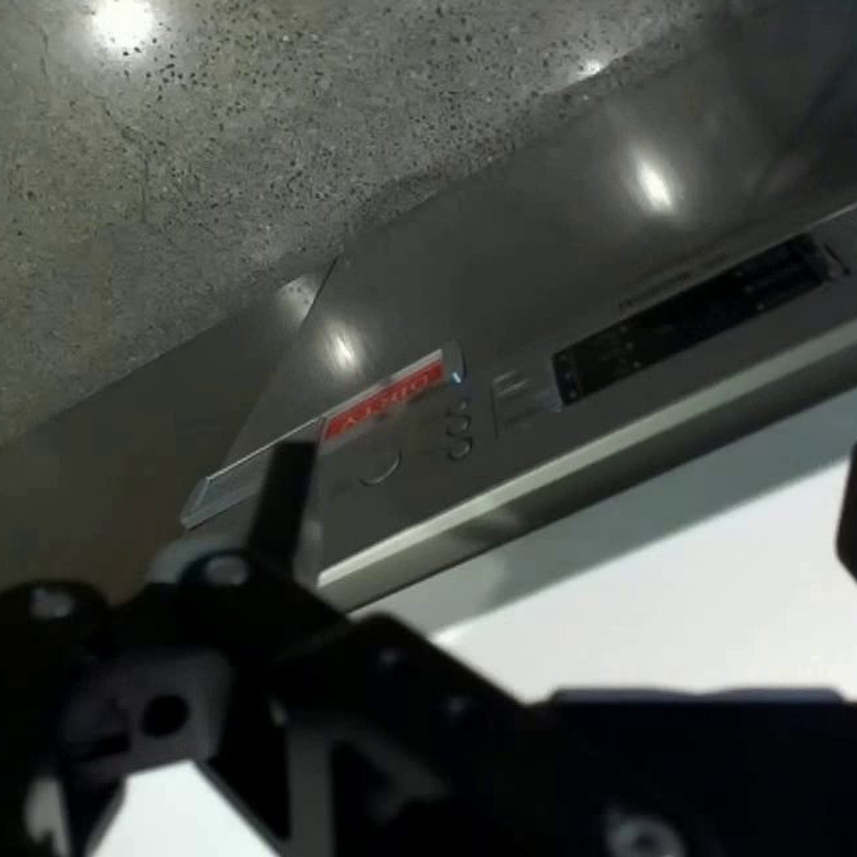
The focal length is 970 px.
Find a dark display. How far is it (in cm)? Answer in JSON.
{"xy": [761, 283], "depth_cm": 39.1}
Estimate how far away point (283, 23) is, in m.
1.08
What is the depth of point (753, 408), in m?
0.36
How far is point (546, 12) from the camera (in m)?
1.05
